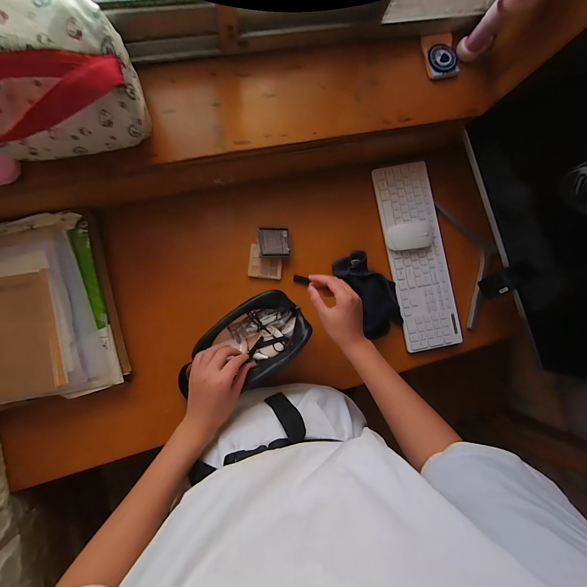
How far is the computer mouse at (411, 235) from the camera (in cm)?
62.3
